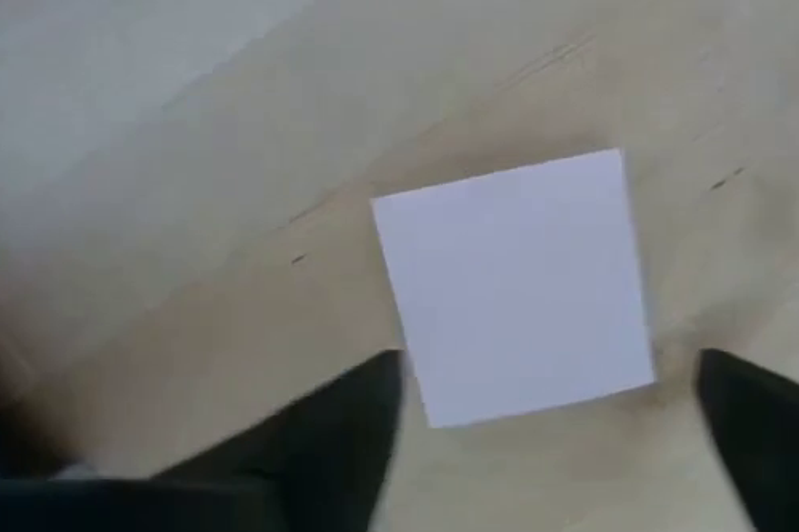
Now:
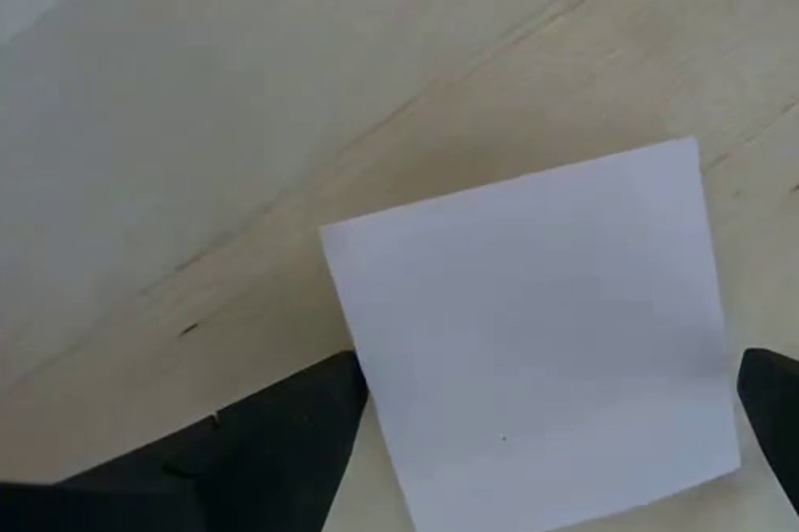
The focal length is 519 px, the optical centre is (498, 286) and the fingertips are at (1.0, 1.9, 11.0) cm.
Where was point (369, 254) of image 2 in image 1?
[404, 219]
